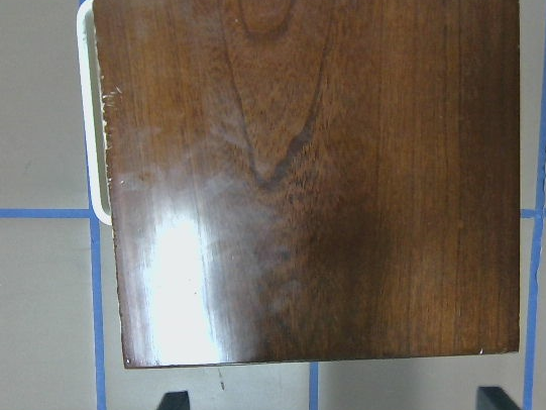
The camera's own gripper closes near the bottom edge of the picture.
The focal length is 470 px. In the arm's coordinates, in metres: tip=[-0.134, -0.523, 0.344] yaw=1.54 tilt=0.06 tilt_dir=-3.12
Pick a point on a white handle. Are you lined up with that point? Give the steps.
White handle: pixel (99, 181)
Spot straight below the gripper: (315, 307)
Error right in the image ≈ -0.159 m
Error up in the image ≈ 0.086 m
Image right, in the arm's axes = (cos(yaw), sin(yaw)) = (cos(1.54), sin(1.54)) = (0.031, 1.000)
Image up, in the arm's axes = (-sin(yaw), cos(yaw)) = (-1.000, 0.031)
Move = error right * image right + error up * image up = -0.159 * (0.031, 1.000) + 0.086 * (-1.000, 0.031) = (-0.091, -0.156) m
Goal = tip + move = (-0.134, -0.523) + (-0.091, -0.156) = (-0.225, -0.679) m
Distance to move = sqrt((-0.091)^2 + (-0.156)^2) = 0.181 m
Lined up (within 0.02 m)? 0.181 >= 0.02, so no
